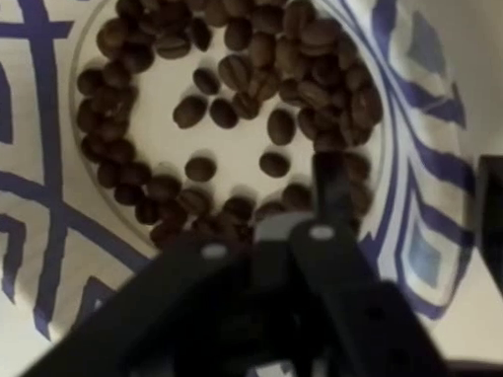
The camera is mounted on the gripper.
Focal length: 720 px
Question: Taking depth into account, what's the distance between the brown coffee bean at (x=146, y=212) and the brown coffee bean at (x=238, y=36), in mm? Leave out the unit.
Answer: 61

